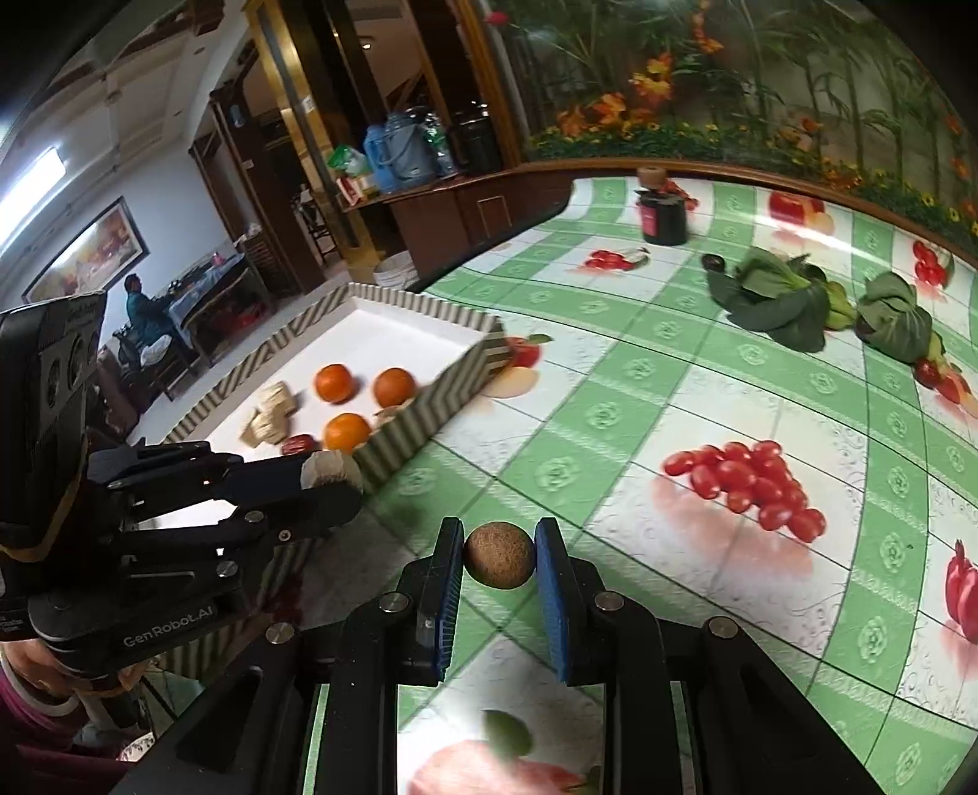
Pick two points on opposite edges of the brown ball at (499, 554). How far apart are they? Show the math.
Actual span ≈ 2.1 cm
Endpoints: (499, 521), (499, 588)
Apparent span = 588 - 521 = 67 px
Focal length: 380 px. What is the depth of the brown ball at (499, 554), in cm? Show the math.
Depth = focal length * actual span / apparent span = 380 * 2.1 / 67 = 11.9 cm
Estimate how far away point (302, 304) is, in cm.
301.3
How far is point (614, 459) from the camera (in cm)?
19.3
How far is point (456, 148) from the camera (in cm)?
113.1
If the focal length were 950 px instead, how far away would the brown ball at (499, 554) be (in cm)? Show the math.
Depth = focal length * actual span / apparent span = 950 * 2.1 / 67 = 29.8 cm
